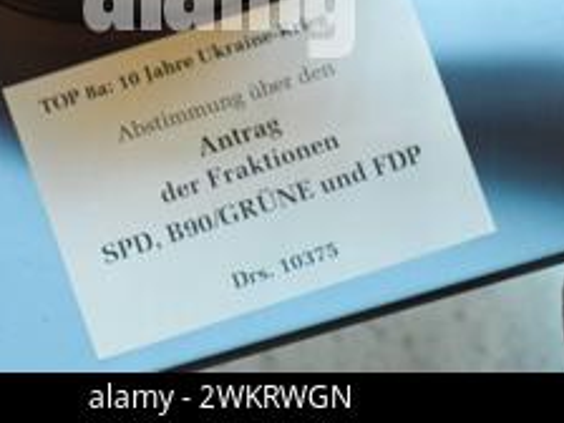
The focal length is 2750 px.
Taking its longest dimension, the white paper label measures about 0.28 metres.
